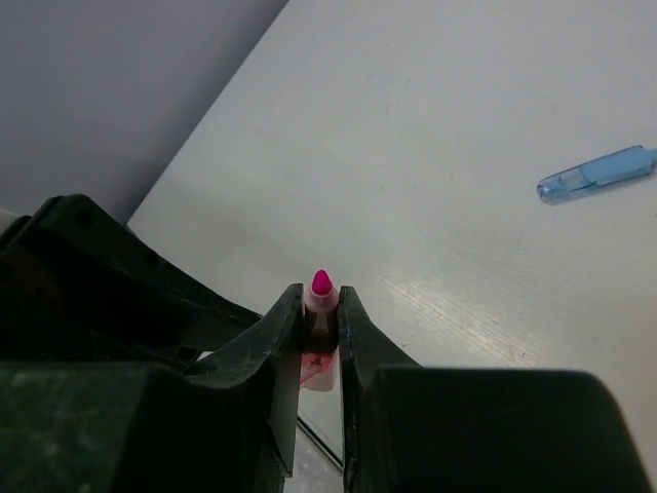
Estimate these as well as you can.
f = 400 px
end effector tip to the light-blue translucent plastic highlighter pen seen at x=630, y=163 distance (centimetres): 31
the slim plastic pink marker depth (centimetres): 12
